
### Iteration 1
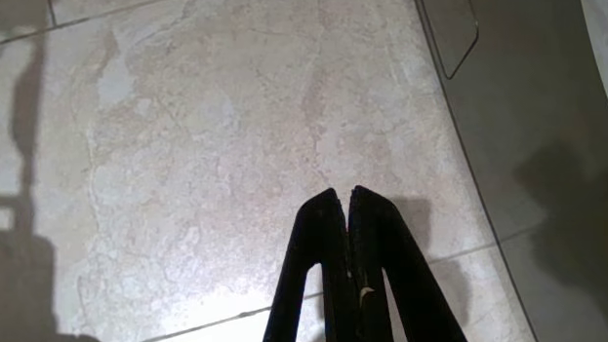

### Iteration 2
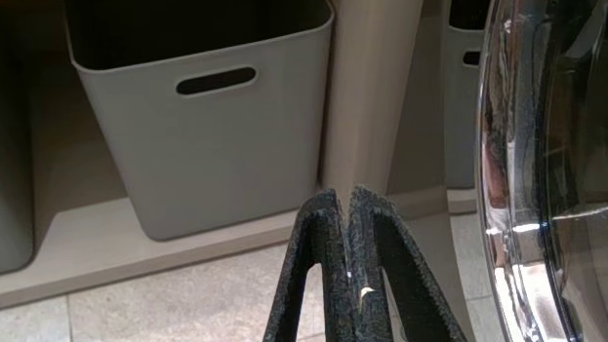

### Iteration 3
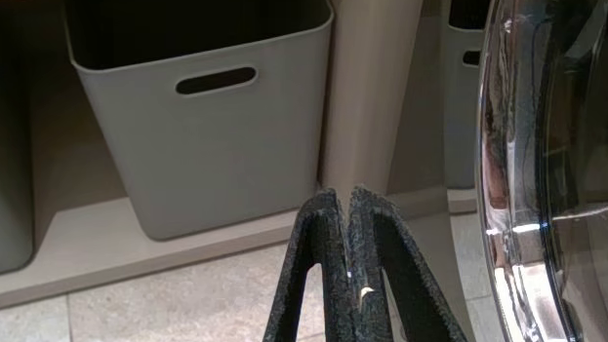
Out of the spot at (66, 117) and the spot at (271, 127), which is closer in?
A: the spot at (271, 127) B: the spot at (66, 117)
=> A: the spot at (271, 127)
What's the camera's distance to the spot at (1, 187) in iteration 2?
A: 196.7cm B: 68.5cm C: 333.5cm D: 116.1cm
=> B: 68.5cm
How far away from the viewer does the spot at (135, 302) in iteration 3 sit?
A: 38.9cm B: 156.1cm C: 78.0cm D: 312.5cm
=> C: 78.0cm
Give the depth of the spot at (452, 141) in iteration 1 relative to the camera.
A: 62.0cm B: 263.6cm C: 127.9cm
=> A: 62.0cm
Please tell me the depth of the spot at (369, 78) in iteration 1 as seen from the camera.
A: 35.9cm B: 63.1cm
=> B: 63.1cm
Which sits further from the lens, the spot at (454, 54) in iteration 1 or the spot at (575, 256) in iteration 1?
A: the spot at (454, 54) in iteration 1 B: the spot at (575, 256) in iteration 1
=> A: the spot at (454, 54) in iteration 1
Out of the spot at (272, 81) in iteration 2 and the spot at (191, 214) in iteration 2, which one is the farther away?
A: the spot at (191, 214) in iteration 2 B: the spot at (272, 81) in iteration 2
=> A: the spot at (191, 214) in iteration 2
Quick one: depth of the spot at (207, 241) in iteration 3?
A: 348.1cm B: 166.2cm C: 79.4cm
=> C: 79.4cm
